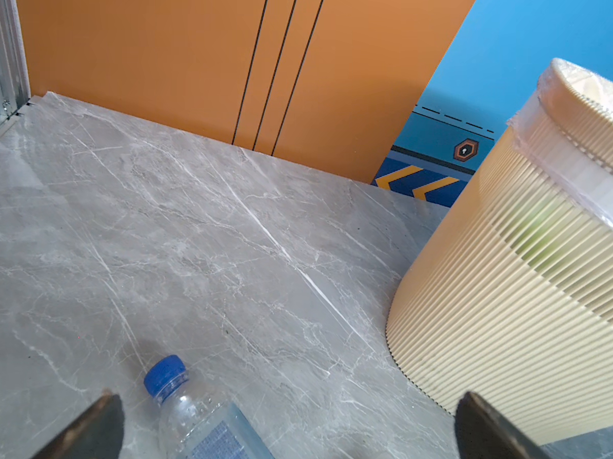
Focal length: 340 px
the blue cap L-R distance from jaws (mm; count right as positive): -97
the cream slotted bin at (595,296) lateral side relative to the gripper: right
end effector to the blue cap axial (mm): 136
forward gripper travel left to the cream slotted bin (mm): 130
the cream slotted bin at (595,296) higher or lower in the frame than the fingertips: higher
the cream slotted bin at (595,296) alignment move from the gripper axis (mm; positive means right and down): [218, 68]
